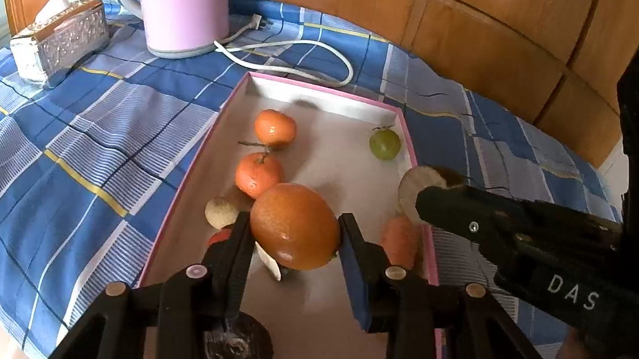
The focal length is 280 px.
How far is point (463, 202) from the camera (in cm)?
10.7
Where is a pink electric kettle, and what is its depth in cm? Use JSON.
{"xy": [181, 6], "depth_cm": 33.4}
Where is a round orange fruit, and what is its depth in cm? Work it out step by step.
Location: (275, 129)
Opposite edges: (253, 124), (296, 132)
Apparent span = √((296 − 253)² + (132 − 124)²) = 44 px
Physical span ≈ 3.9 cm
Depth = focal length × physical span ÷ apparent span = 280 × 3.9 ÷ 44 = 24.8 cm
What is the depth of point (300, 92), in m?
0.32
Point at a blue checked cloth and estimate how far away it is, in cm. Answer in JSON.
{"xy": [62, 181], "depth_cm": 19.5}
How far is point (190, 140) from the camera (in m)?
0.26
